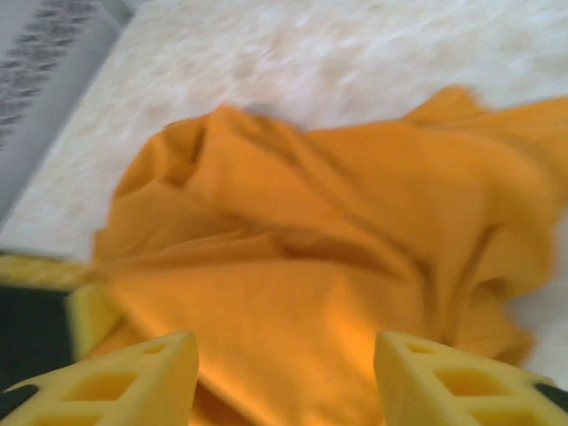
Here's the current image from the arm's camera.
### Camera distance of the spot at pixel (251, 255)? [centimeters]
26.9 centimeters.

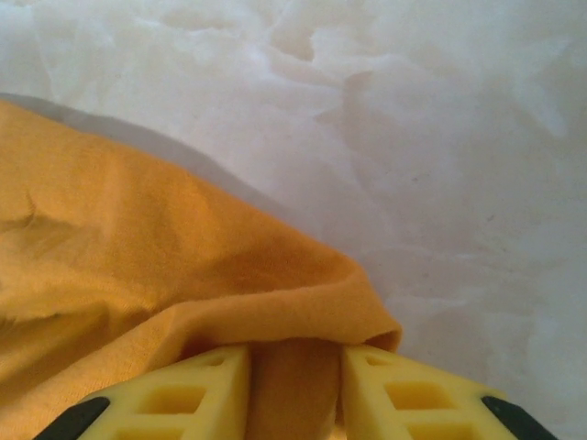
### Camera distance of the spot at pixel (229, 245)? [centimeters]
10.2 centimeters.

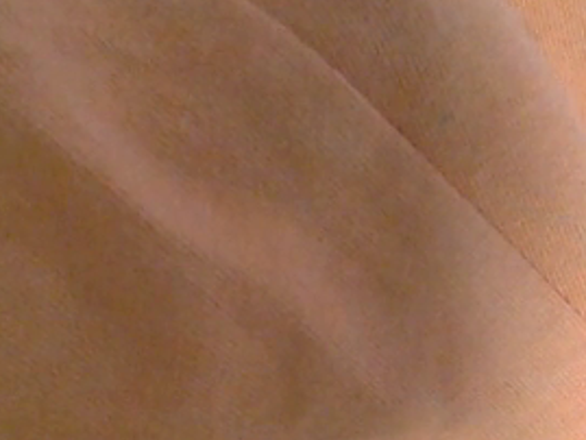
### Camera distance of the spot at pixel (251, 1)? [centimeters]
10.3 centimeters.

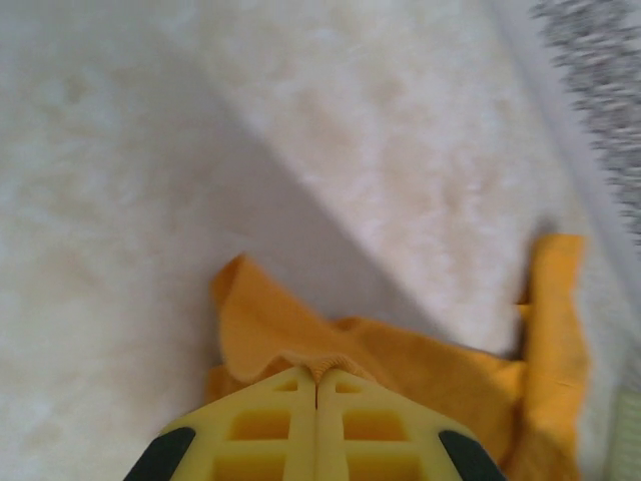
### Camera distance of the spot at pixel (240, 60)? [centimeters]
23.8 centimeters.

